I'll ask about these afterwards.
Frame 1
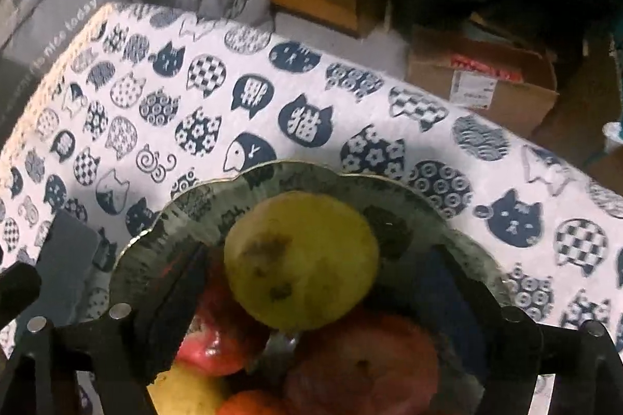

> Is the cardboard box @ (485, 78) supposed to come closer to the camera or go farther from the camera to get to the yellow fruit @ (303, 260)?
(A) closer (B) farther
A
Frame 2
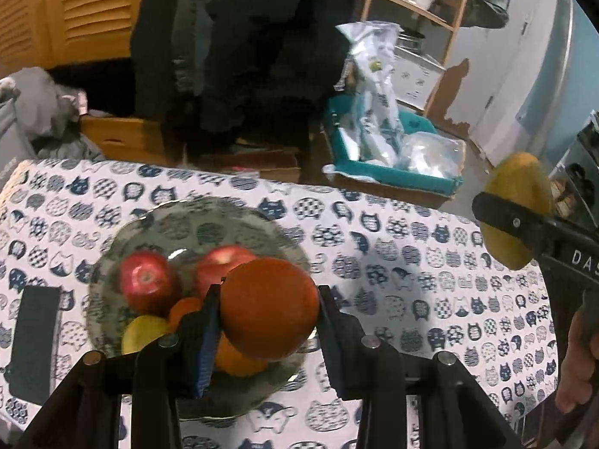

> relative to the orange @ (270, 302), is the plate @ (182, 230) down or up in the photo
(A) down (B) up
B
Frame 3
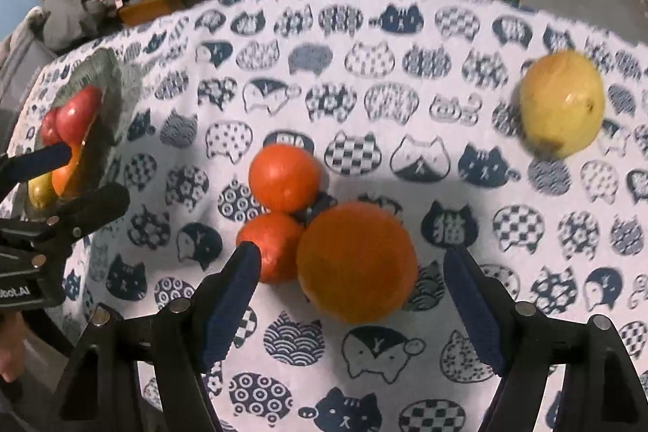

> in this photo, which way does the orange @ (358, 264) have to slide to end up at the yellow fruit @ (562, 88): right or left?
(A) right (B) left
A
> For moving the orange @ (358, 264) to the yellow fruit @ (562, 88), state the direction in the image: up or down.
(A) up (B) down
A
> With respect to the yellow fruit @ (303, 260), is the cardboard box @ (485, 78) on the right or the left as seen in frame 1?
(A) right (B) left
A
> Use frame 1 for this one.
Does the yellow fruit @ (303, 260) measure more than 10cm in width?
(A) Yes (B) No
B
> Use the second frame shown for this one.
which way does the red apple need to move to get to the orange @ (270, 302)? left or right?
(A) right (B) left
A
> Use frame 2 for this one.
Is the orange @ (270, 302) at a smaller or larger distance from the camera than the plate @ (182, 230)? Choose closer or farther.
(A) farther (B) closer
B
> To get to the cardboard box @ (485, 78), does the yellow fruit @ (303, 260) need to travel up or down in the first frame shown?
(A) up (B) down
A
